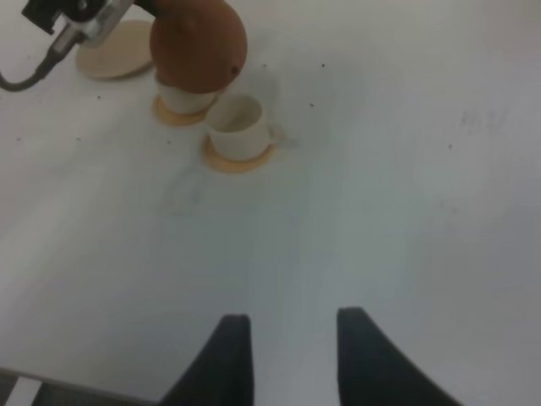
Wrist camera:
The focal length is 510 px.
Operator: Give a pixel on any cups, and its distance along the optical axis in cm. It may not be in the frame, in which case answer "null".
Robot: (238,127), 49.9 cm
